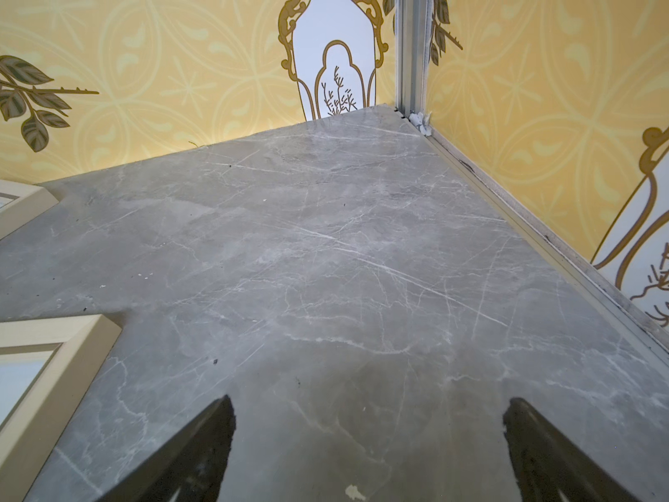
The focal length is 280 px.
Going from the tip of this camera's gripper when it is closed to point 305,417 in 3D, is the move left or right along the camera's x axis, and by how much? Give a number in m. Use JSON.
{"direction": "left", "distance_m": 0.025}

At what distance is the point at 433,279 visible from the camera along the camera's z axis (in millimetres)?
223

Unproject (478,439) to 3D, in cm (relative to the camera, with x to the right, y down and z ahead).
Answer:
(7.9, 9.6, 14.8)

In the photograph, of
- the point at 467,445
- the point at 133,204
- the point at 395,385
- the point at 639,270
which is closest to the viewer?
the point at 467,445

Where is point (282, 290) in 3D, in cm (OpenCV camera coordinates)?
(-4.1, 3.0, 23.2)

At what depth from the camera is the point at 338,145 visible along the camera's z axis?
0.399 metres

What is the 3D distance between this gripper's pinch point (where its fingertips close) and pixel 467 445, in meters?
0.096

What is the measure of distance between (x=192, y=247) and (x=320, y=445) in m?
0.207

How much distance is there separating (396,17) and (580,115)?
0.291 metres

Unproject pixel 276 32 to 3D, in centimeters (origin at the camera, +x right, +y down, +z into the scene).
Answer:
(-7.6, -27.1, 38.1)

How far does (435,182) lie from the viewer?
319 mm

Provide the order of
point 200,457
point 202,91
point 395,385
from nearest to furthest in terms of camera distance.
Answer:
point 200,457, point 395,385, point 202,91

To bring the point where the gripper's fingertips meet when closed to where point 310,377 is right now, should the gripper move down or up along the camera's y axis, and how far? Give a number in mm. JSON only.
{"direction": "down", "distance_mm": 25}

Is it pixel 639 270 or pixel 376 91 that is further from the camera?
pixel 376 91

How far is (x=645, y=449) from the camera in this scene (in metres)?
0.134

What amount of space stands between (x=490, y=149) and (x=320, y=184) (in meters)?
0.203

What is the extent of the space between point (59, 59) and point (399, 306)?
1.562 ft

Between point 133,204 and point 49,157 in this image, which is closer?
point 133,204

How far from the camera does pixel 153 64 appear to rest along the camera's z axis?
38.4 cm

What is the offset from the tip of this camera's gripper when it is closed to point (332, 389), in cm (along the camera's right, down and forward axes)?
(-0.9, 2.9, 8.1)

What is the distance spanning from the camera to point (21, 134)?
397 mm

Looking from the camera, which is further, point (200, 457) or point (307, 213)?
point (307, 213)

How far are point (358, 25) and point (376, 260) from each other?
343 millimetres

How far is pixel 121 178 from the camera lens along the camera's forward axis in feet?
1.301

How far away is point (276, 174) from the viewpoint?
359 mm

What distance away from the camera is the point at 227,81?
0.406 meters

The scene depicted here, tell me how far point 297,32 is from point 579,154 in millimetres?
365
